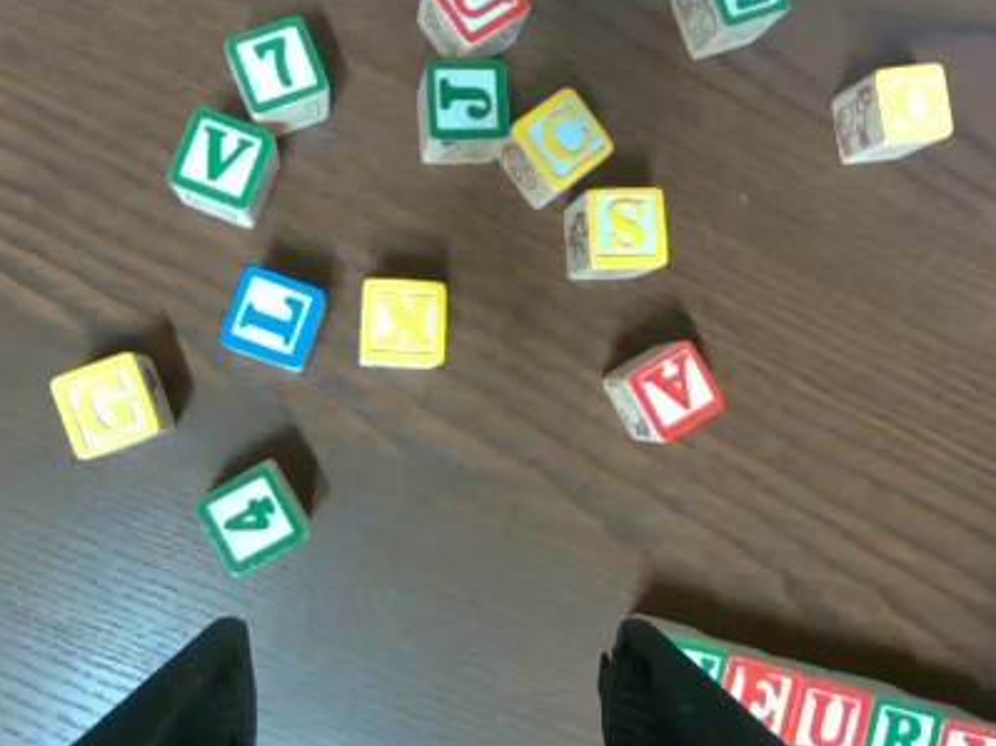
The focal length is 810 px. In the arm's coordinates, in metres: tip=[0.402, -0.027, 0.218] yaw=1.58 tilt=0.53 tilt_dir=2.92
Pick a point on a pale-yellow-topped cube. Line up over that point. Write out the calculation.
Pale-yellow-topped cube: at (403, 303)
Where the gripper would land: (342, 499)
Gap right in the image: about 0.019 m
Gap up in the image: about 0.073 m
Image right, in the arm's axes = (cos(yaw), sin(yaw)) = (cos(1.58), sin(1.58)) = (-0.009, 1.000)
Image up, in the arm's axes = (-sin(yaw), cos(yaw)) = (-1.000, -0.009)
Move = gap right * image right + gap up * image up = 0.019 * (-0.009, 1.000) + 0.073 * (-1.000, -0.009) = (-0.073, 0.018) m
Goal = tip + move = (0.402, -0.027) + (-0.073, 0.018) = (0.329, -0.009) m
Distance to move = sqrt((-0.073)^2 + 0.018^2) = 0.075 m
Lined up already (within 0.02 m)? 0.075 >= 0.02, so no
